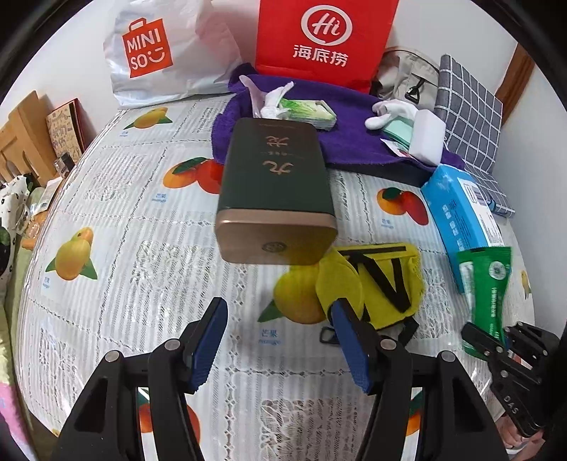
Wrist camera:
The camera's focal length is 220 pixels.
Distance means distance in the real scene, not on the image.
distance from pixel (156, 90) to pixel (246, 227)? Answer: 33.6 cm
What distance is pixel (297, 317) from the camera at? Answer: 16.4 cm
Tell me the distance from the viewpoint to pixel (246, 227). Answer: 13.0 cm
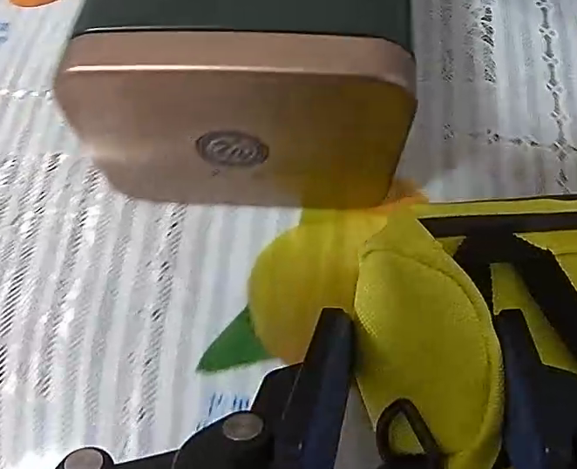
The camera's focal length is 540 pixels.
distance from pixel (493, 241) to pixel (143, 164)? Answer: 9.0 cm
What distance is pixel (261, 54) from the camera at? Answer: 10.0 cm
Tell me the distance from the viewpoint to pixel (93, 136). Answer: 12.3 cm
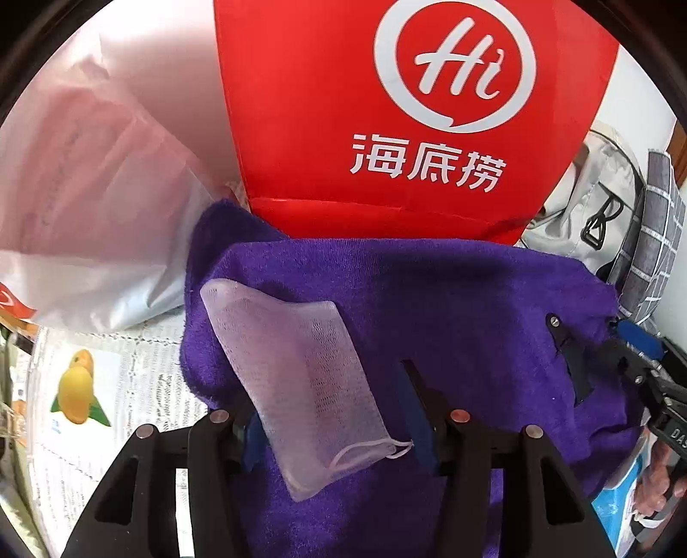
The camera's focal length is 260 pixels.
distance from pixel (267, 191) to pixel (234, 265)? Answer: 5.1 cm
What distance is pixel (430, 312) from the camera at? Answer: 18.0 cm
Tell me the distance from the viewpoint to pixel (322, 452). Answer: 11.3 cm
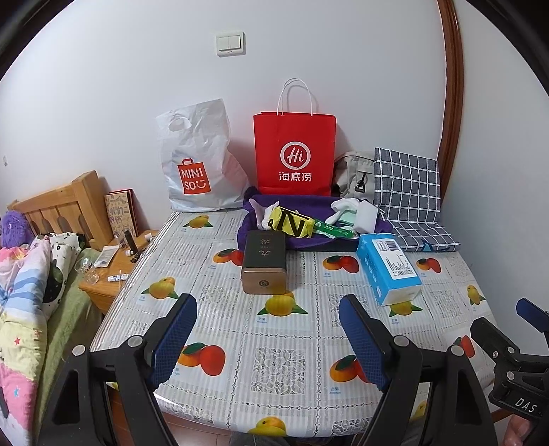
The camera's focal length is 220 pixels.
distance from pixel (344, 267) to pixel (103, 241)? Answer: 100.2 cm
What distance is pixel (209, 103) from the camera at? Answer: 44.5 cm
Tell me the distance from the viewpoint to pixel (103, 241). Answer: 77.6 cm
